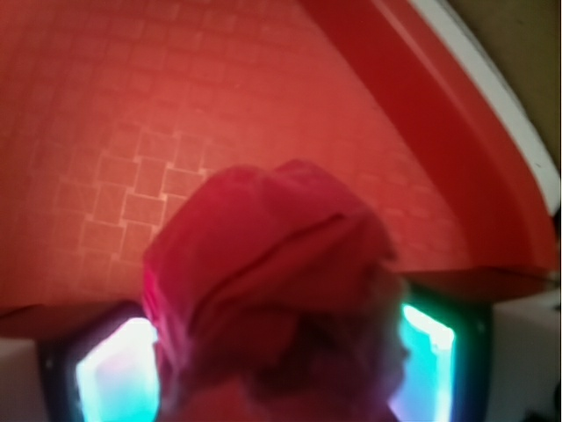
**What's the distance from my viewpoint to the point at (421, 251)? A rough figure will do. Don't use digits.**
Eight centimetres.

**Where along the depth axis is the point at (183, 35), counting from the camera? A rough figure will do. Don't use digits.**
Eight centimetres.

**How long would a straight line from the point at (59, 216) to the point at (32, 194) be? A rough figure will do. Don't use digits.**
One centimetre.

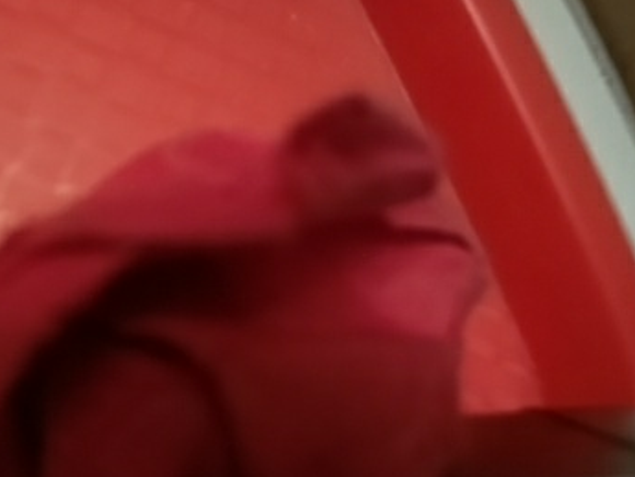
**What's the distance from my viewpoint to the point at (560, 17)? A rough figure will do. Don't use digits.**
Fourteen centimetres.

**Where along the depth axis is the point at (30, 199), counting from the camera? A rough figure will do. Don't use digits.**
Nine centimetres.

**How long would a straight line from the point at (611, 93) to the point at (295, 100) be? A rough figure will do. Don't use digits.**
Eight centimetres.

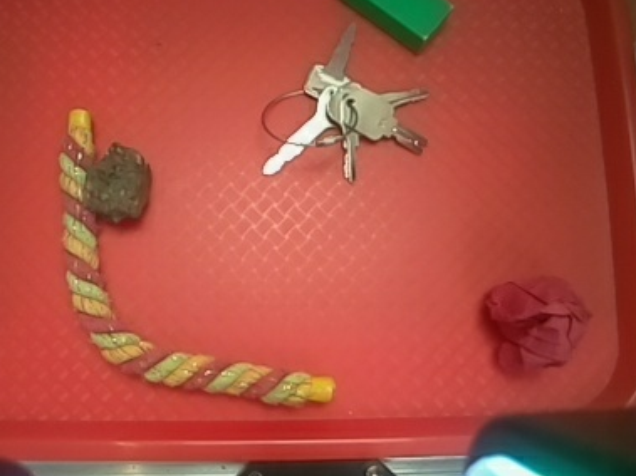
**What's the distance from my viewpoint to the red paper @ (534, 327)? A rough figure will do. Don't use digits.**
Twenty-six centimetres.

**Where along the depth axis is the point at (472, 32), counting from the camera? A rough figure will do. Don't use digits.**
Thirty-three centimetres.

**How long would a straight line from the point at (368, 51) to the red paper @ (534, 327) be? A rough figure will do. Don't use digits.**
Seventeen centimetres.

